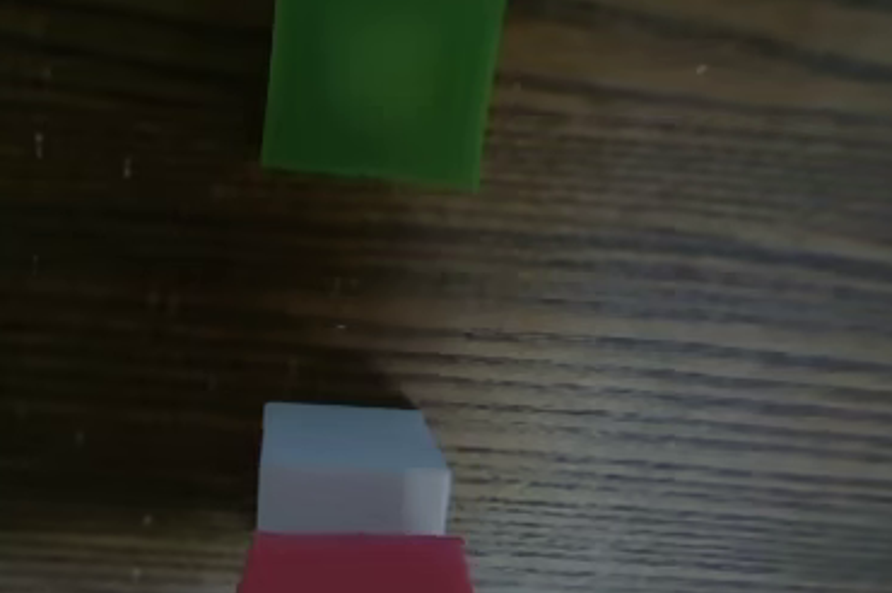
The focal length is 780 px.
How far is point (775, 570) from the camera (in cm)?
14.5
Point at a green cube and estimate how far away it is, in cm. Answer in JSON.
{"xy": [384, 27], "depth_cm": 8.8}
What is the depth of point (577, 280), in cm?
12.7
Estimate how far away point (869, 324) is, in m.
0.132
